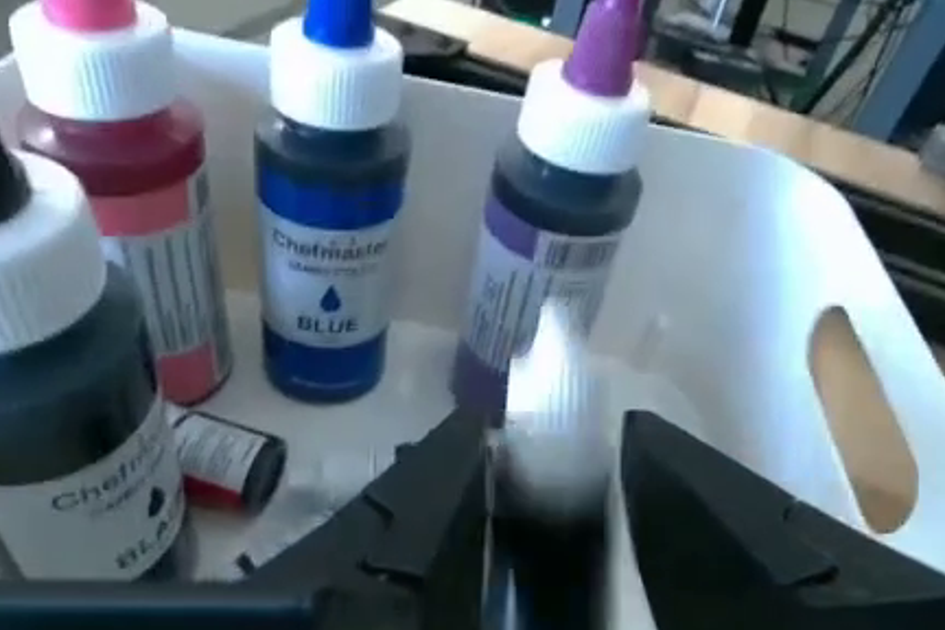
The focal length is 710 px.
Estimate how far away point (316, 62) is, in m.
0.130
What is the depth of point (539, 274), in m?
0.153
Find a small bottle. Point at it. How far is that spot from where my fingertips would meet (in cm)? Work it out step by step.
Where the fingertips would meet: at (569, 445), depth: about 11.0 cm
Small bottle: at (331, 141), depth: about 14.1 cm
Forward = object depth - fingertip depth = 14.1 - 11.0 = 3.1 cm
Right of the fingertips: about -4.4 cm
Down from the fingertips: about -5.5 cm
Total distance = sqrt(forward^2 + right^2 + down^2) = sqrt(3.1^2 + (-4.4)^2 + (-5.5)^2) = 7.7 cm
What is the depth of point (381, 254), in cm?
16.0
